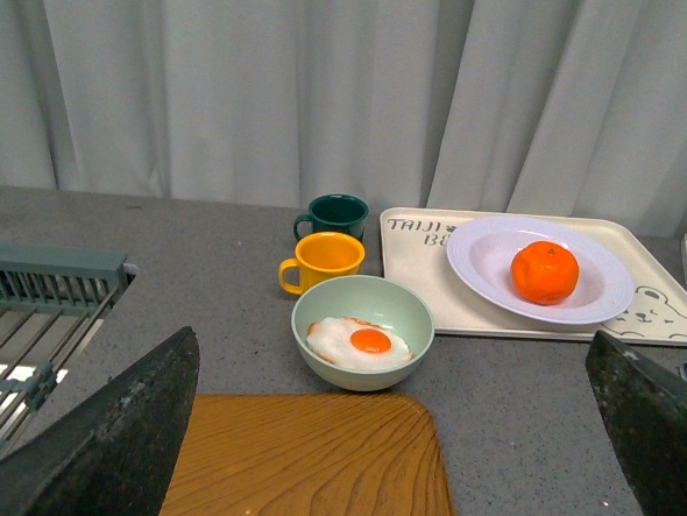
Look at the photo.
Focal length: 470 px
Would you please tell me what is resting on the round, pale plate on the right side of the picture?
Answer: It is an orange fruit that looks like a mandarin or persimmon.
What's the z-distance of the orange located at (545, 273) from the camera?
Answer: 52.3cm
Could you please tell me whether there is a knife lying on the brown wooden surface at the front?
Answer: No, there is no knife on the wooden surface.
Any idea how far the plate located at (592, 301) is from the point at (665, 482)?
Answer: 54.2cm
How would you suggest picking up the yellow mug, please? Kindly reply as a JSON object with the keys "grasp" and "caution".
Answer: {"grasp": "Hold it by the handle on its left side, or grip its rim from above.", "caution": "Keep it upright and avoid knocking the green mug behind it or the bowl in front of it."}
